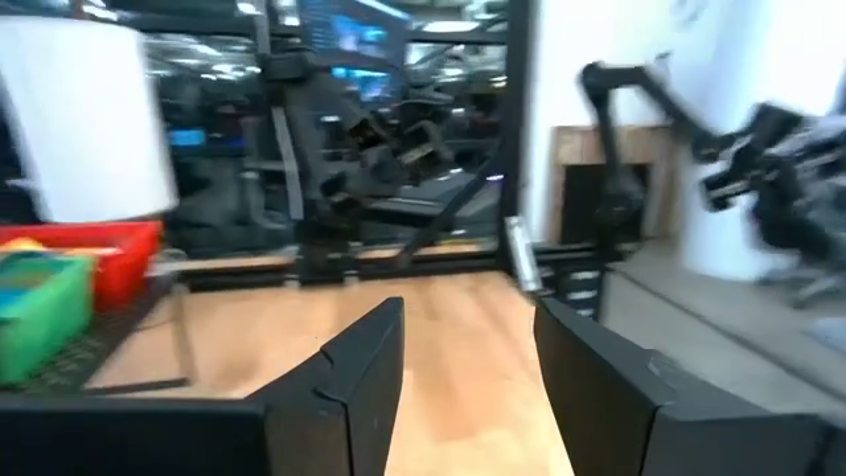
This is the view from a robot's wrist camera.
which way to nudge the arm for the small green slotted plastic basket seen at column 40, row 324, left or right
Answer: left
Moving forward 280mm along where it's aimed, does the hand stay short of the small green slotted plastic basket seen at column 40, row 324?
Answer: No
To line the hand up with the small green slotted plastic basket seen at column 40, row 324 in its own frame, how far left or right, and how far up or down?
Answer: Left 317mm; down 120mm
